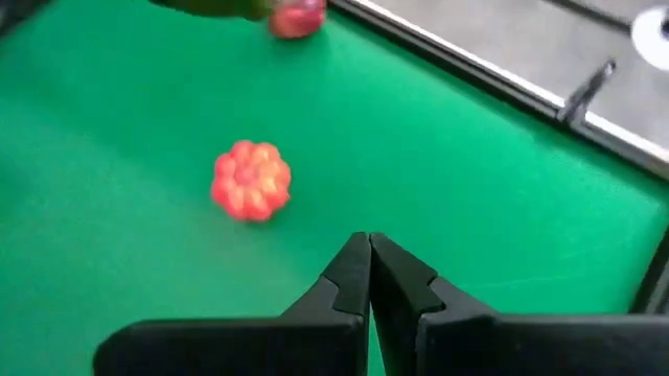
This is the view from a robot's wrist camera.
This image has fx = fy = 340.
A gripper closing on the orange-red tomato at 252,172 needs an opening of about 7.6 centimeters.
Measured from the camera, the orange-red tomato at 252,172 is 34.1 centimeters away.
